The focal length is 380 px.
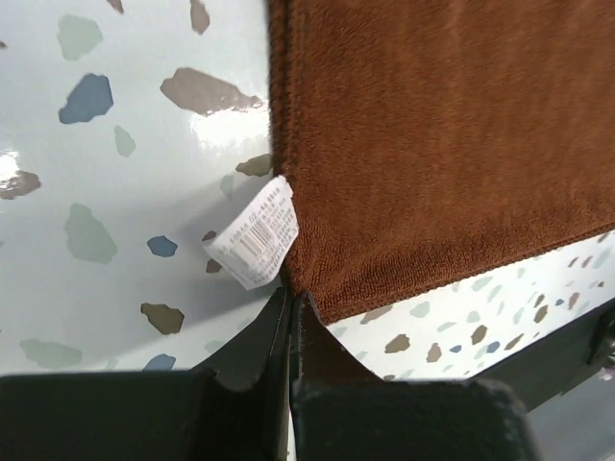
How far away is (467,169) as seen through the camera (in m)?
0.170

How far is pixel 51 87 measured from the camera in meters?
0.092

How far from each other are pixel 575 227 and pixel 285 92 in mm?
199

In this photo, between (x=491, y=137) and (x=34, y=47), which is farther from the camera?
(x=491, y=137)

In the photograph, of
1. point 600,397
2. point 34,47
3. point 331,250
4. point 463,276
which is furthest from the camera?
point 600,397

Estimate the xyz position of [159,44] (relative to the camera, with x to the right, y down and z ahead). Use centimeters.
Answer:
(-4.1, -5.0, 9.8)

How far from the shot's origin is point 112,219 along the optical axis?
0.114m

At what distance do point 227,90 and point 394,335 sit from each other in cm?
16.1

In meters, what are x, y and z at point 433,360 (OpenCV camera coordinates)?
(0.080, 0.085, 0.249)

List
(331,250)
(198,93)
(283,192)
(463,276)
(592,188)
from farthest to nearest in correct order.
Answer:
(592,188) → (463,276) → (331,250) → (283,192) → (198,93)

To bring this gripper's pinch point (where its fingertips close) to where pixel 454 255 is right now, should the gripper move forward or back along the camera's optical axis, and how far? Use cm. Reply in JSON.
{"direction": "forward", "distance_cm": 4.1}

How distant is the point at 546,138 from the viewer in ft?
0.609

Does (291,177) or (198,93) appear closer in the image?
(198,93)

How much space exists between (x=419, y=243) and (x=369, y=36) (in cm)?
9.4

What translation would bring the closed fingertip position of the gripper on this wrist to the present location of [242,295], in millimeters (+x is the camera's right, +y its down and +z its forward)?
(-20, 1, 3)

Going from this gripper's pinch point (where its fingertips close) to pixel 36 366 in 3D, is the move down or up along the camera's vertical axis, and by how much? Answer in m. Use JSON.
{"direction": "down", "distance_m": 0.021}

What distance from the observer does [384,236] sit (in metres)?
0.166

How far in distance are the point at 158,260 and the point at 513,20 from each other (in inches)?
6.38

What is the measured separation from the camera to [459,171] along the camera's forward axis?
168 millimetres

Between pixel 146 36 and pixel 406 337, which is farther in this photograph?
pixel 406 337

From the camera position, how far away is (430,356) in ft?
0.804

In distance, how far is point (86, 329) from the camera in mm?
128

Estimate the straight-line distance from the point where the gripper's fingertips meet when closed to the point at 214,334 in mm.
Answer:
38

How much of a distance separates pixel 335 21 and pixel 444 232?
10.9 centimetres

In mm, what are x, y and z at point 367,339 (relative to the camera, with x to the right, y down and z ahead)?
(29, 58, 204)

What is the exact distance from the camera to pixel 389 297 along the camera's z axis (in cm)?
17.8

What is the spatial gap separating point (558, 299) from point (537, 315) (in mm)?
22
